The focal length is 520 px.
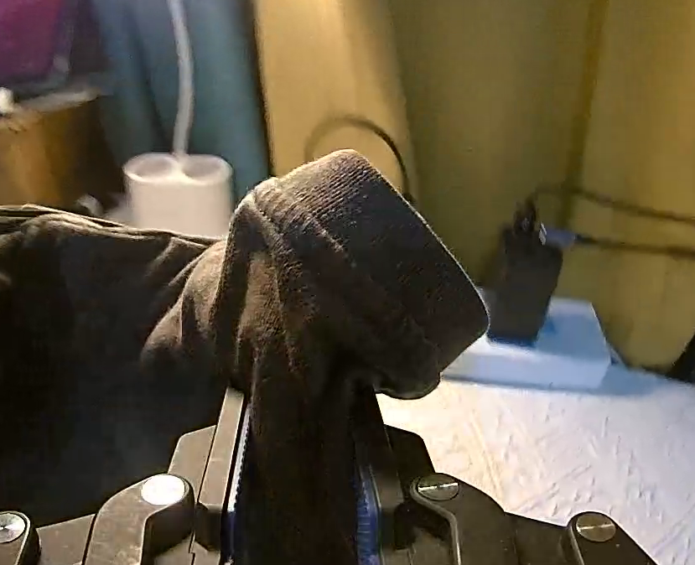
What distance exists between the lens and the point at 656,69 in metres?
0.238

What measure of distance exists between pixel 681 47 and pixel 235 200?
0.360 metres

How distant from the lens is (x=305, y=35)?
0.309 meters

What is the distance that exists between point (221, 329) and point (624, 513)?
9.90 inches

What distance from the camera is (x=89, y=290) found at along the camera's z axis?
0.467ft

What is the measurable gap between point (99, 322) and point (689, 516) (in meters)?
0.313

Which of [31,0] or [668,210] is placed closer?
[668,210]

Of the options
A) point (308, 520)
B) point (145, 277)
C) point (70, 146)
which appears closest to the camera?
point (308, 520)

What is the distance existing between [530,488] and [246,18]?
352mm

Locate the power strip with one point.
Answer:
(538, 348)

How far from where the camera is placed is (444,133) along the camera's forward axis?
0.320 meters

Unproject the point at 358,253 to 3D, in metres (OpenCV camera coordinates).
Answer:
(0.002, -0.006, 0.100)

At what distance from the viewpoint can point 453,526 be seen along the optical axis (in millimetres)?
71

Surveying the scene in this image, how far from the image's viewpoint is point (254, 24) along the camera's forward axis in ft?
1.100

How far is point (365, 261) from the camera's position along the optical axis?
0.099 m

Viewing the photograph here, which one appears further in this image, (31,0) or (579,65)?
(31,0)

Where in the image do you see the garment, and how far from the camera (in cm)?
(329, 264), 9.9 cm

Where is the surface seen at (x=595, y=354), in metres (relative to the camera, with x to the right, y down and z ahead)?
(0.165, 0.048, 0.315)

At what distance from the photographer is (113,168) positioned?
0.478 m
